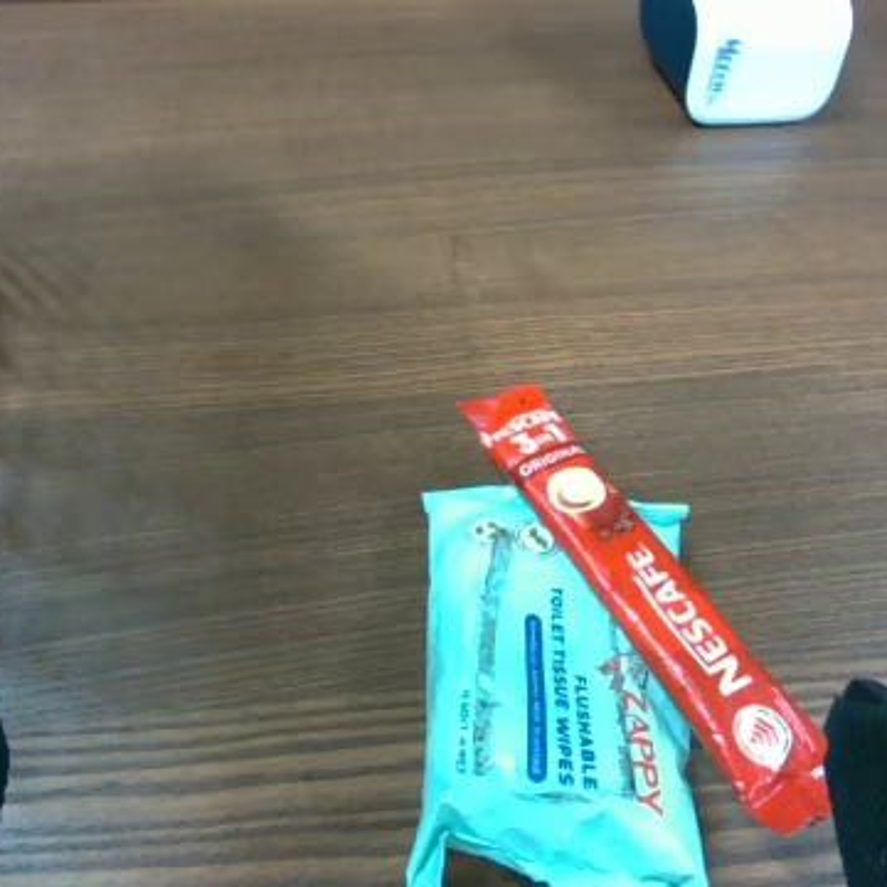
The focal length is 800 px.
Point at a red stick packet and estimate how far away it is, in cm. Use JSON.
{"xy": [765, 740], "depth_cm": 19.8}
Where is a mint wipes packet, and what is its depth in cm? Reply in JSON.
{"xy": [555, 792], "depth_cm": 18.9}
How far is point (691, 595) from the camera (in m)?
0.223
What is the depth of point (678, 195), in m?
0.407
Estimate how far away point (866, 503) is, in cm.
28.9
